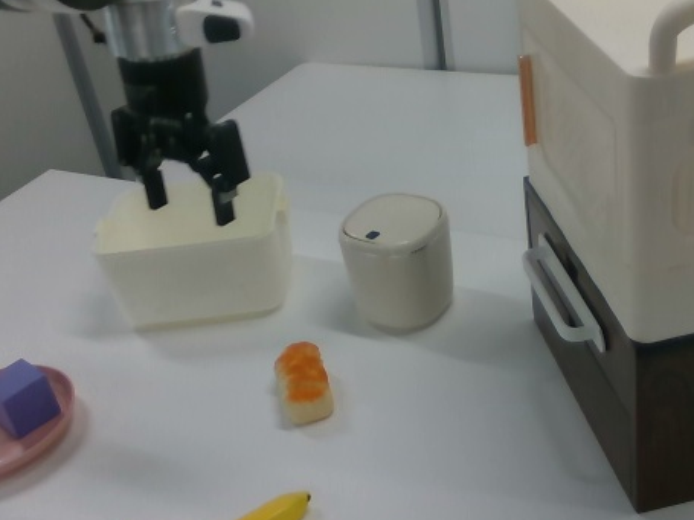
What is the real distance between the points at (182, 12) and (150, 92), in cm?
7.8
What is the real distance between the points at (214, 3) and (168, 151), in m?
0.148
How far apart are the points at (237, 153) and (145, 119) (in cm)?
10.0
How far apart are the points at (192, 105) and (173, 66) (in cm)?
4.2
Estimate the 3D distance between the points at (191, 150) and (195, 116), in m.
0.034
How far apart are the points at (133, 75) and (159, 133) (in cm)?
7.0
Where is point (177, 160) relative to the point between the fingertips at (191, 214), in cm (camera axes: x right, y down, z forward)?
-0.3, -4.9, -4.1
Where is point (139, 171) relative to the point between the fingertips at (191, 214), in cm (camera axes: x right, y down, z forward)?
-5.0, -4.2, -0.6
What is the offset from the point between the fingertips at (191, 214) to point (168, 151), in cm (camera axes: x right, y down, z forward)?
-1.2, -5.7, -4.1
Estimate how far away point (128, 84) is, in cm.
83.9
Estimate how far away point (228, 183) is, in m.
0.863
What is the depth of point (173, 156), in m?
0.889
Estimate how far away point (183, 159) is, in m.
0.874
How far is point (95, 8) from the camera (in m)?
0.735
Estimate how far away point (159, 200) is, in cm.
94.8
